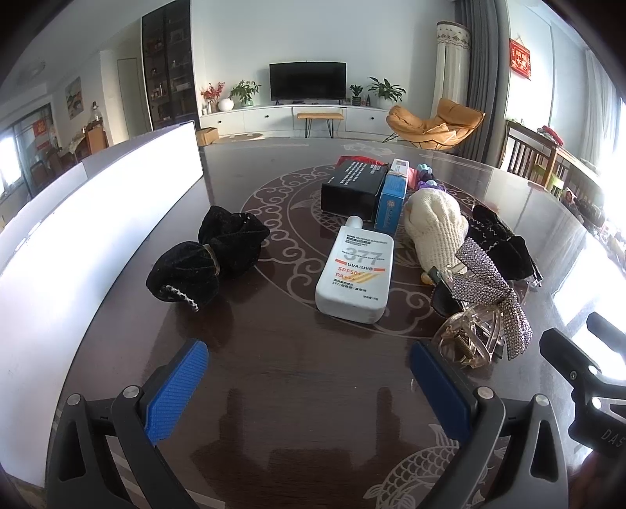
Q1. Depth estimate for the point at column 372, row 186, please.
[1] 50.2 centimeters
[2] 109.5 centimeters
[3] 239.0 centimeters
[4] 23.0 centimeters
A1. 4

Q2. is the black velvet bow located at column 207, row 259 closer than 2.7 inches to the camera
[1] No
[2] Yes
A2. 1

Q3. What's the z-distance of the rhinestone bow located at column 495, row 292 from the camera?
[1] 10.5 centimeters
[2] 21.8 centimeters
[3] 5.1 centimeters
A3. 1

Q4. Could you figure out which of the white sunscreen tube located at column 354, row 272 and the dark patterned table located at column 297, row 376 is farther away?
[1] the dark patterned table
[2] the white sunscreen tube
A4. 2

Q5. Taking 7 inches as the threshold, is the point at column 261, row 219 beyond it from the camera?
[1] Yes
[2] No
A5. 1

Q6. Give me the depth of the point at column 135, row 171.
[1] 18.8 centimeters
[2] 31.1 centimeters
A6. 1

